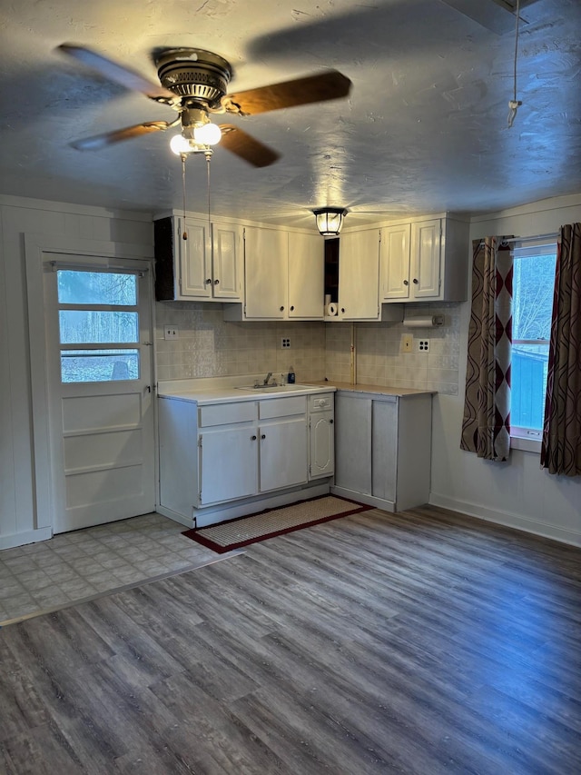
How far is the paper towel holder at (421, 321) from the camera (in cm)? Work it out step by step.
Endpoints: (402, 323), (444, 320)
Actual size ~ 34.7 cm
Apparent size = sqrt((444 - 402)**2 + (323 - 320)**2) = 42 px
Focal length ~ 590 px
Depth = focal length * actual size / apparent size = 590 * 34.7 / 42 = 487.5 cm
